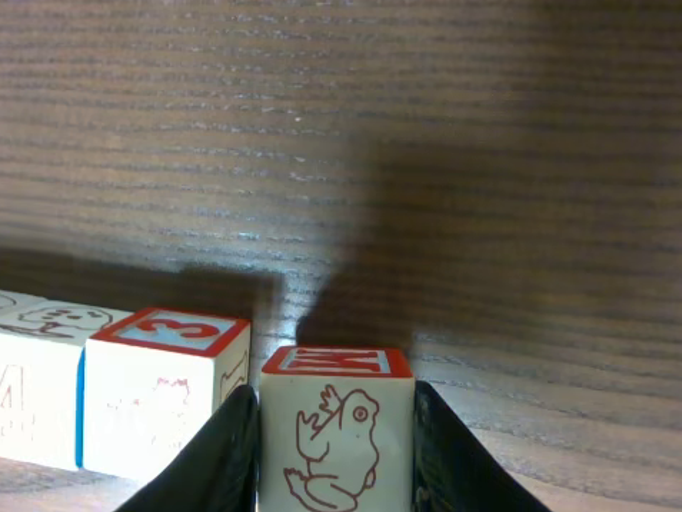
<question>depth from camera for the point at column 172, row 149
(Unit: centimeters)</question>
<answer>12.0 cm.</answer>
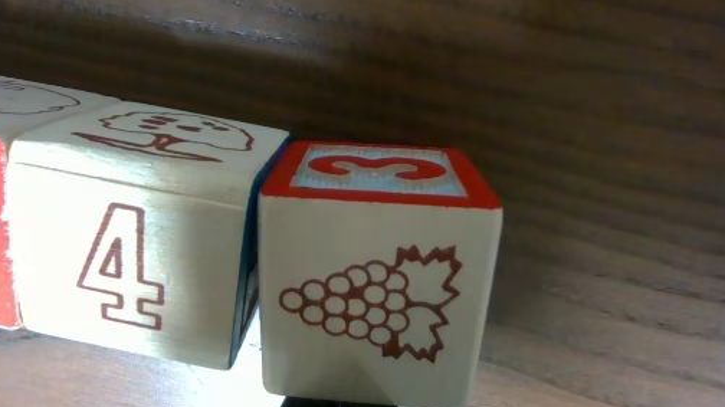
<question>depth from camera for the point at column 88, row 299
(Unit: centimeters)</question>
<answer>5.8 cm.</answer>
